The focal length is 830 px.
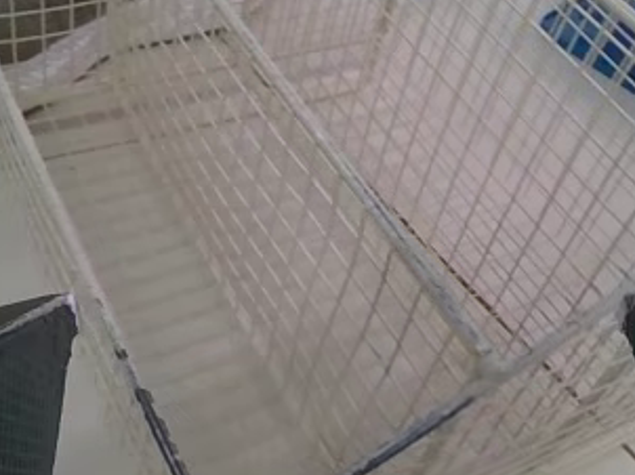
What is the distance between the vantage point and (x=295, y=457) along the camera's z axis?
0.301 m

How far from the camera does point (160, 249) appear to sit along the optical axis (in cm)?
36.0

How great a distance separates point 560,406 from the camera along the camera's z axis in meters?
0.262

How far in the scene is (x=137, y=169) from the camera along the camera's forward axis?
0.386 m

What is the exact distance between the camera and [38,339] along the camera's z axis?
0.089 m

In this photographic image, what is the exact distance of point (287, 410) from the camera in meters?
0.315

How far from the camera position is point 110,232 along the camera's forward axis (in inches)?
14.14
